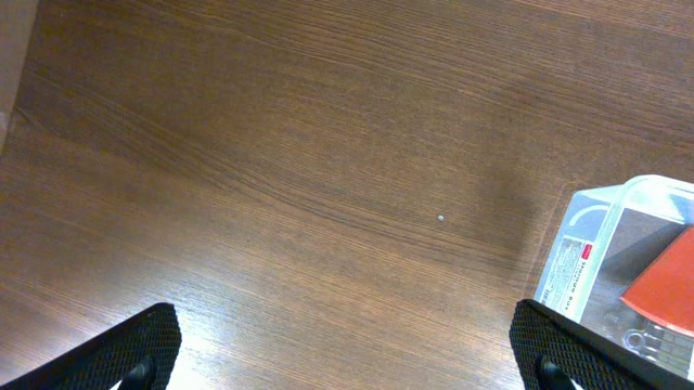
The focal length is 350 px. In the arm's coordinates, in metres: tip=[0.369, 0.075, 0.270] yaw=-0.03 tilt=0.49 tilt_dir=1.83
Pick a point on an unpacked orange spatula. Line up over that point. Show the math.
Unpacked orange spatula: pixel (658, 296)
Where the gripper would land: (386, 231)
Gap right in the image ≈ 0.244 m
Gap up in the image ≈ -0.050 m
Image right, in the arm's axes = (cos(yaw), sin(yaw)) = (cos(-0.03), sin(-0.03)) = (1.000, -0.030)
Image up, in the arm's axes = (-sin(yaw), cos(yaw)) = (0.030, 1.000)
Move = gap right * image right + gap up * image up = 0.244 * (1.000, -0.030) + (-0.050) * (0.030, 1.000) = (0.242, -0.057) m
New position = tip + move = (0.369, 0.075) + (0.242, -0.057) = (0.611, 0.018) m
Length of the move = sqrt(0.242^2 + (-0.057)^2) = 0.249 m
Already lined up (within 0.02 m)? 0.249 >= 0.02, so no
